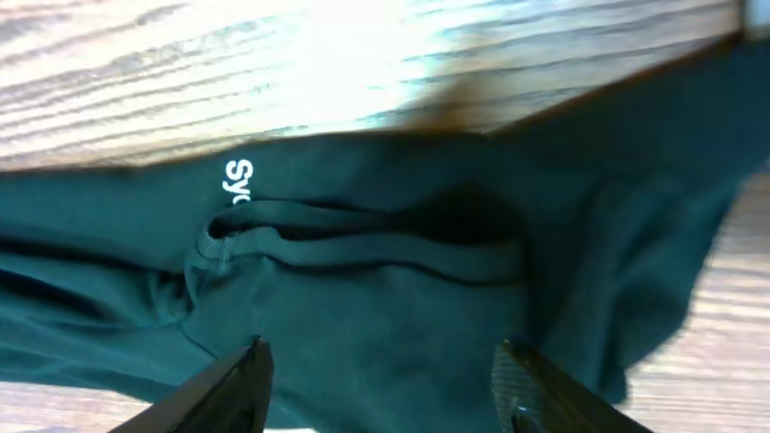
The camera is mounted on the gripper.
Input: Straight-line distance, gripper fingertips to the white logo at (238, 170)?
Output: Approximately 12.2 centimetres
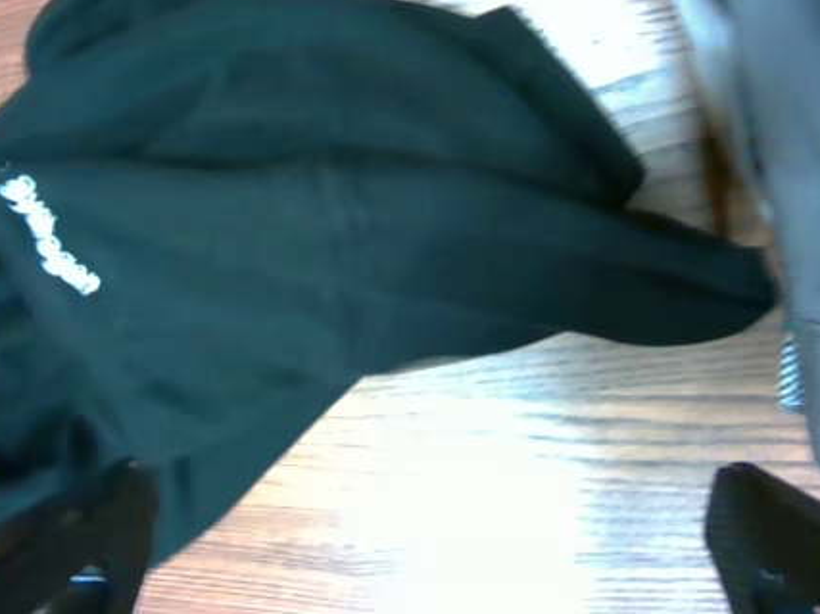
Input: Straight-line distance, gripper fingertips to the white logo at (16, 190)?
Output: Approximately 22.4 centimetres
